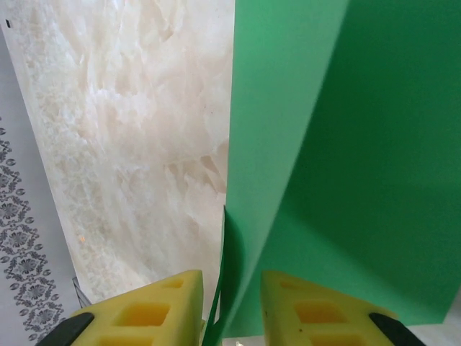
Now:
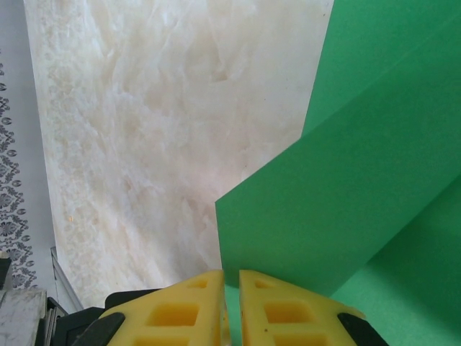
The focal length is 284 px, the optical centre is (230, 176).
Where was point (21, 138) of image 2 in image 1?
[27, 175]
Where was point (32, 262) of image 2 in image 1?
[56, 296]
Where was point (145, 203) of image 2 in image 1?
[138, 190]
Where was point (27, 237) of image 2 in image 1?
[48, 271]
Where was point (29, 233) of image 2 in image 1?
[49, 267]
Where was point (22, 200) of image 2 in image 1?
[37, 235]
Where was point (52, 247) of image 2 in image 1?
[74, 277]
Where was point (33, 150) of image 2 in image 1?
[39, 185]
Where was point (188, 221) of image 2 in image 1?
[175, 189]
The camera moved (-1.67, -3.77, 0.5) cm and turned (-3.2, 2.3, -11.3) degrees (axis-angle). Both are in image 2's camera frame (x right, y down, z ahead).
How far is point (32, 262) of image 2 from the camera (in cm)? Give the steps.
Match in image 1: (56, 296)
Lens distortion: small
Without the rotation = (56, 296) rotated by (3.2, -2.3, 11.3) degrees = (24, 243)
Disparity in y = 243 - 262 = -19 px
Pixels from centre = 243 - 176 = 67 px
Depth = (focal length × move down - pixels from centre × move ahead) / disparity = (284 × (-3.77) - 67 × 0.5) / (-19) = (-1070.68 - 33.5) / (-19) = -1104.18 / (-19) = 58.1 cm
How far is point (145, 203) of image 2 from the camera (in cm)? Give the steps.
Match in image 1: (138, 190)
Lens distortion: small
Without the rotation = (138, 190) rotated by (3.2, -2.3, 11.3) degrees = (126, 155)
Disparity in y = 155 - 203 = -48 px
Pixels from centre = 155 - 176 = -21 px
Depth = (focal length × move down - pixels from centre × move ahead) / disparity = (284 × (-3.77) - (-21) × 0.5) / (-48) = (-1070.68 - (-10.5)) / (-48) = -1060.18 / (-48) = 22.1 cm
